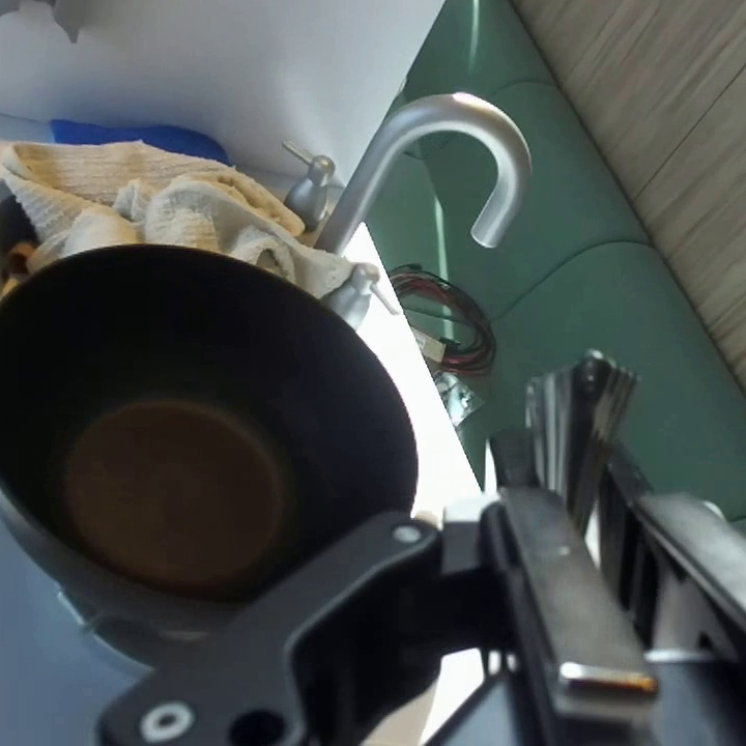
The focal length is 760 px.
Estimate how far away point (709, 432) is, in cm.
146.0
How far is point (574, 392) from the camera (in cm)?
14.4
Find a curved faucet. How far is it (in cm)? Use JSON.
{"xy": [454, 112], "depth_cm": 41.8}
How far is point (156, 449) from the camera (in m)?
0.333
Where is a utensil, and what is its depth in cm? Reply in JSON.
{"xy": [192, 426], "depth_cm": 34.8}
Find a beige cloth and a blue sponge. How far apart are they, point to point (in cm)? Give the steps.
Beige cloth: at (122, 193), depth ≈ 44.3 cm
Blue sponge: at (72, 133), depth ≈ 46.1 cm
Offset in the image plane ≈ 5.5 cm
Depth offset = 46.1 - 44.3 = 1.8 cm
Distance = √(offset in the image plane² + depth offset²) = √(5.5² + 1.8²) = 5.8 cm
